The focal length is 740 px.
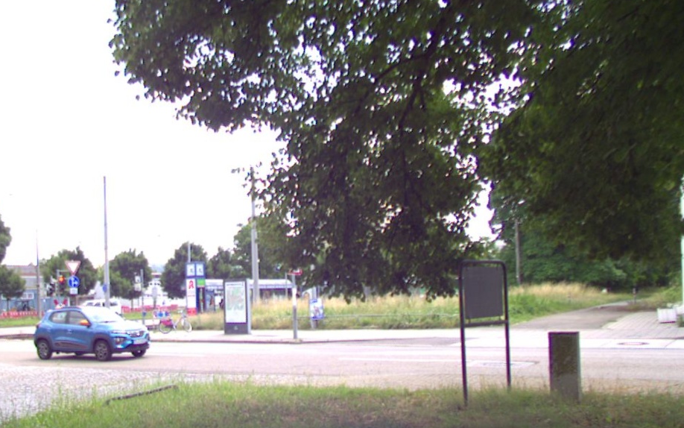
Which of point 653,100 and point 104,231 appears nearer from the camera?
point 653,100

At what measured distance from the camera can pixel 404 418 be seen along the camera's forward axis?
8.88 meters

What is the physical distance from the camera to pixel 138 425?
9014mm

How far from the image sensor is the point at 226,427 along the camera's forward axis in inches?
341

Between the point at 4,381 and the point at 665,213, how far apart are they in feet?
47.2

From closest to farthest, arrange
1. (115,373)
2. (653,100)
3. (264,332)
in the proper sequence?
(653,100) → (115,373) → (264,332)

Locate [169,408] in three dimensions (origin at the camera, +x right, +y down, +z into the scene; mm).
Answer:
(-2463, 2735, 10373)

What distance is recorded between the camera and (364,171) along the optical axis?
8.73m

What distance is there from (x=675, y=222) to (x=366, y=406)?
4301 millimetres

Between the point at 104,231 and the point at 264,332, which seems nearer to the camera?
the point at 264,332

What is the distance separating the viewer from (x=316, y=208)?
29.3ft

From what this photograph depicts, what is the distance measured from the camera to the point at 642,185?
28.9 ft

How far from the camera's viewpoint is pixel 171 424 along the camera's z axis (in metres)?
8.74

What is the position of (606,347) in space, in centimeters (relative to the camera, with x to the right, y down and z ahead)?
(767, 393, 2398)

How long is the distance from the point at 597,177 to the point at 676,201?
2.46 feet

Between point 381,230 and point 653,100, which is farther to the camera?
point 381,230

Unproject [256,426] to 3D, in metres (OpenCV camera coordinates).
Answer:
(-1.00, 2.48, 8.79)

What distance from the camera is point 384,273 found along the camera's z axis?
28.1 ft

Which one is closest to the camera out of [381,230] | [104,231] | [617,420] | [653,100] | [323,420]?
[653,100]

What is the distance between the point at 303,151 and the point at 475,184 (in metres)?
2.25

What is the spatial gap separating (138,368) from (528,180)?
13812mm

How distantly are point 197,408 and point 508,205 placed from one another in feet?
16.4

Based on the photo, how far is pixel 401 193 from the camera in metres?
9.57
